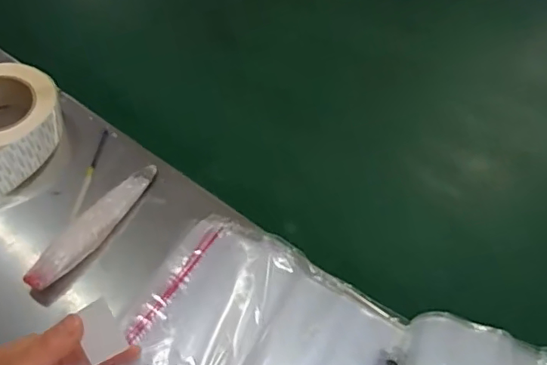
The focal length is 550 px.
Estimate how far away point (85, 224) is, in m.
0.500
